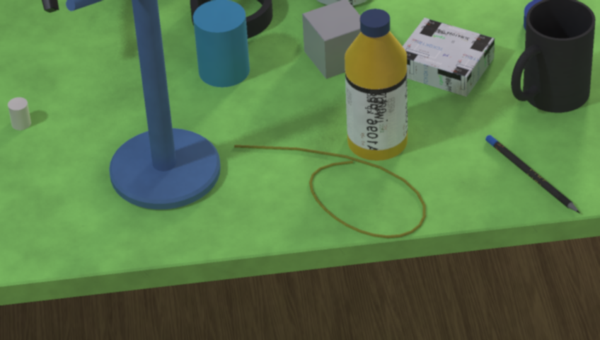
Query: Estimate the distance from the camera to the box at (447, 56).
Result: 2.10 metres
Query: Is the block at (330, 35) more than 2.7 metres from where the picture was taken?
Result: no
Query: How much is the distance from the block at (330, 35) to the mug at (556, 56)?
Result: 0.25 metres
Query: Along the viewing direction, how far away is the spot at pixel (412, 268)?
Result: 3.23 metres
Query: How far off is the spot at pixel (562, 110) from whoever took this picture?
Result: 2.07 metres
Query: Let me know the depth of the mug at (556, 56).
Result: 2.02 metres
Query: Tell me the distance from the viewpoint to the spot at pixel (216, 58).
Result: 2.10 metres
